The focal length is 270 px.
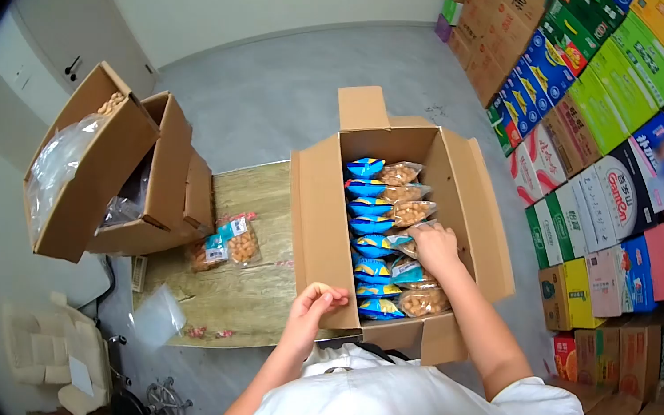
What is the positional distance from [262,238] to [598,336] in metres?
1.607

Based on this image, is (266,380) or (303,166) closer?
(266,380)

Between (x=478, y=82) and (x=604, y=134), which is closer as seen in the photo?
(x=604, y=134)

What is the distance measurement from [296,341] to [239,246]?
0.454 meters

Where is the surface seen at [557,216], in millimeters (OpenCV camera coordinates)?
(1249, 40, 1144)

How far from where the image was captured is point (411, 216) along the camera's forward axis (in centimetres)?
66.7

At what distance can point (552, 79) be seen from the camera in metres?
1.013

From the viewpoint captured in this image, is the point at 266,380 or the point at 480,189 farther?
the point at 480,189

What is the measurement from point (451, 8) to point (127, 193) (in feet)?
8.274

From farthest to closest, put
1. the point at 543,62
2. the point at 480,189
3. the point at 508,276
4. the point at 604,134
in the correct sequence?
the point at 543,62 > the point at 604,134 > the point at 480,189 > the point at 508,276

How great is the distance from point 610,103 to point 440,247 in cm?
115.0

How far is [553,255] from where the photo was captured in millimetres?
1188

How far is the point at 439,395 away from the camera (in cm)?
23.0

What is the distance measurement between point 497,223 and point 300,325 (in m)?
0.471

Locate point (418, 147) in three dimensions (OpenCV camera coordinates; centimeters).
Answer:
(23.0, -16.2, 69.4)

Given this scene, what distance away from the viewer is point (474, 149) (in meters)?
0.608

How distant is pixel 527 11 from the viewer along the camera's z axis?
99.3cm

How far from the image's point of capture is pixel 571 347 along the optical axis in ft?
3.052

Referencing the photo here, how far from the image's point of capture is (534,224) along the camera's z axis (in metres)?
1.349

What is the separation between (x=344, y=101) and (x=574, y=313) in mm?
1547

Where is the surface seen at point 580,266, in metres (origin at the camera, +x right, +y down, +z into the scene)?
(1.275, 0.301, 0.950)

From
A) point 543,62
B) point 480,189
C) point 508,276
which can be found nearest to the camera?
point 508,276

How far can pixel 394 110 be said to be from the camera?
1.843m
